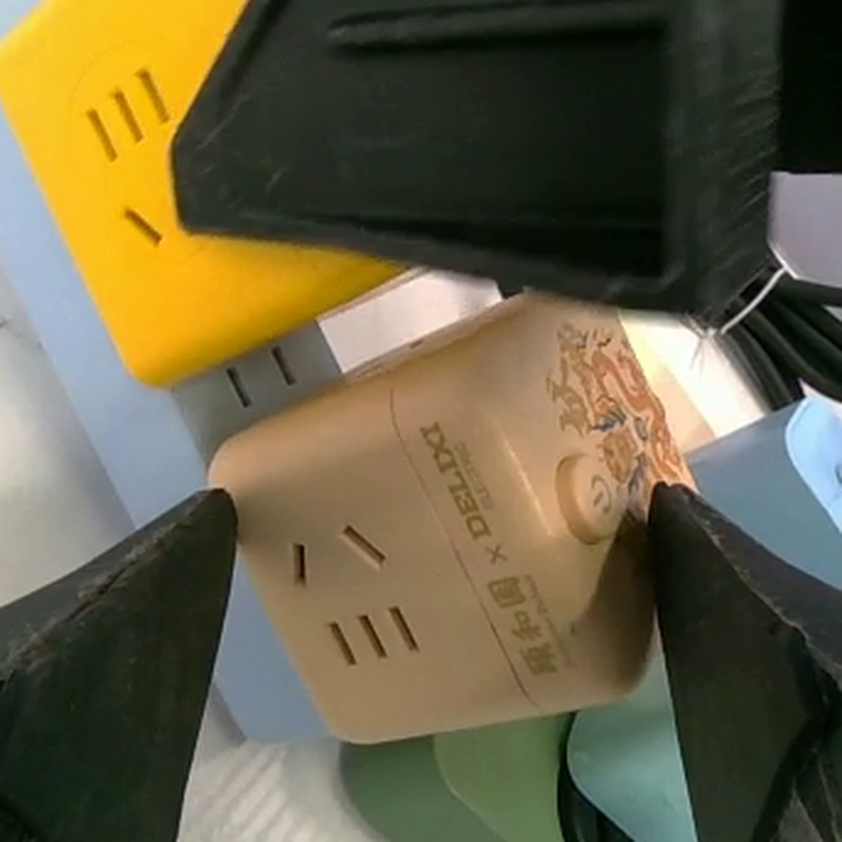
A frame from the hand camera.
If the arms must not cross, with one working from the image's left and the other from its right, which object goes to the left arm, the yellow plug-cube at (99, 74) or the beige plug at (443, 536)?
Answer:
The yellow plug-cube
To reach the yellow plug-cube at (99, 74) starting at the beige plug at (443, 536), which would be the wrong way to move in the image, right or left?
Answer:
Right
